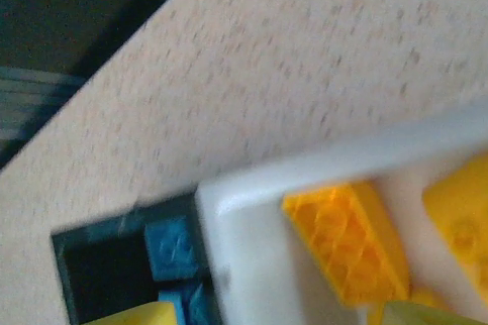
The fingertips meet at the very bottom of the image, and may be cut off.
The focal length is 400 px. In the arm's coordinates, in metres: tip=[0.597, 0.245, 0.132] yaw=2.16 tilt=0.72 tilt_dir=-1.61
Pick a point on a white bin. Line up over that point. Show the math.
White bin: at (401, 141)
Going straight down, the gripper lands at: (405, 243)
Error right in the image ≈ 0.020 m
Error up in the image ≈ 0.042 m
Image right, in the arm's axes = (cos(yaw), sin(yaw)) = (cos(2.16), sin(2.16)) = (-0.556, 0.831)
Image up, in the arm's axes = (-sin(yaw), cos(yaw)) = (-0.831, -0.556)
Move = error right × image right + error up × image up = 0.020 × (-0.556, 0.831) + 0.042 × (-0.831, -0.556) = (-0.046, -0.007) m
New position = tip + move = (0.597, 0.245) + (-0.046, -0.007) = (0.551, 0.238) m
Distance to move = √((-0.046)² + (-0.007)²) = 0.047 m
Lined up before the move (within 0.02 m)? 0.047 ≥ 0.02, so no
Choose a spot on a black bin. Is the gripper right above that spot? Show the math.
Black bin: at (99, 278)
Going straight down, the gripper lands at: (405, 243)
Error right in the image ≈ -0.155 m
Error up in the image ≈ -0.030 m
Image right, in the arm's axes = (cos(yaw), sin(yaw)) = (cos(2.16), sin(2.16)) = (-0.556, 0.831)
Image up, in the arm's axes = (-sin(yaw), cos(yaw)) = (-0.831, -0.556)
Move = error right × image right + error up × image up = -0.155 × (-0.556, 0.831) + (-0.030) × (-0.831, -0.556) = (0.111, -0.112) m
New position = tip + move = (0.597, 0.245) + (0.111, -0.112) = (0.708, 0.133) m
Distance to move = √(0.111² + (-0.112)²) = 0.158 m
Lined up (within 0.02 m)? 0.158 ≥ 0.02, so no
